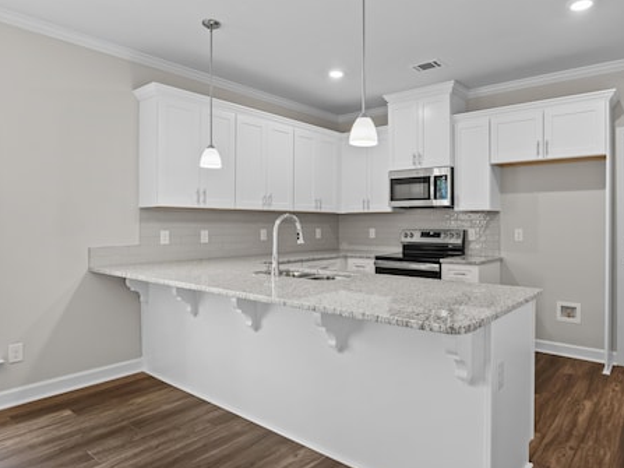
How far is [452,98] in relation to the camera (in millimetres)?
4227

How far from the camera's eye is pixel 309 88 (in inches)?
179

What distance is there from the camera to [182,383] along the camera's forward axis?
11.2 ft

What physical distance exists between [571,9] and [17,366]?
4.28 m

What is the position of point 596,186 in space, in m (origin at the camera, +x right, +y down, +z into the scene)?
(2.47, -0.41, 3.70)

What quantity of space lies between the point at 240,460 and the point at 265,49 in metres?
2.85

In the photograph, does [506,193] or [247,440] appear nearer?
[247,440]

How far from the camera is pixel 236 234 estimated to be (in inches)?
180

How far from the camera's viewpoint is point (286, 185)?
4573mm

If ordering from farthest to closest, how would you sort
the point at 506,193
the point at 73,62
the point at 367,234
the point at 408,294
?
1. the point at 367,234
2. the point at 506,193
3. the point at 73,62
4. the point at 408,294

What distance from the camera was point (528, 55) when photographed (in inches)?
137

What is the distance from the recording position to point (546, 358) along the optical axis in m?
3.89

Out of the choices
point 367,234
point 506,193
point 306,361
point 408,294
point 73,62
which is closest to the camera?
point 408,294

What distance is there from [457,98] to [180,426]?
363 cm

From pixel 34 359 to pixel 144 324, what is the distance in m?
0.76

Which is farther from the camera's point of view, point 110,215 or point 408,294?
point 110,215

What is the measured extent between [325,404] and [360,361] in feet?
1.19

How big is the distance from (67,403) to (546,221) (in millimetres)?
4052

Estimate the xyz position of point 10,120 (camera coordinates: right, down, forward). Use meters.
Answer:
(-1.95, -0.74, 3.12)

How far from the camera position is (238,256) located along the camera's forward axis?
455cm

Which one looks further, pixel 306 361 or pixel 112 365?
pixel 112 365

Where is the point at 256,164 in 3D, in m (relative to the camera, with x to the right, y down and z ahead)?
(-0.51, -0.65, 4.26)

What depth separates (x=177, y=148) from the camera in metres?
3.69
